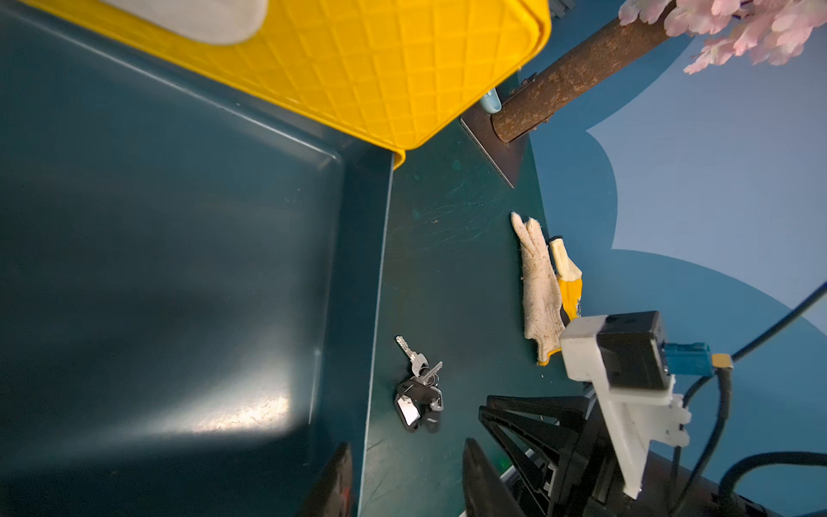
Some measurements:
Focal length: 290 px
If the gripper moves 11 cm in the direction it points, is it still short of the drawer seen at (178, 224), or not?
No.
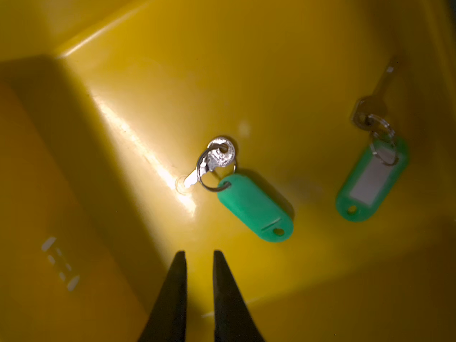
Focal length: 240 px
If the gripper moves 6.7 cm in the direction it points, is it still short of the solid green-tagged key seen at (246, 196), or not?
No.
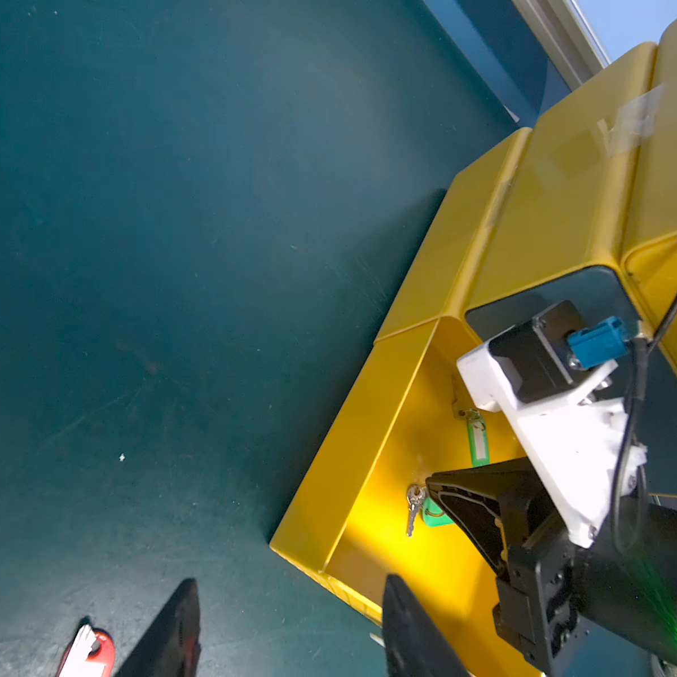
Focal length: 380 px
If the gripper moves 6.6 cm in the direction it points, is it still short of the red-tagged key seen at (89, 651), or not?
No.
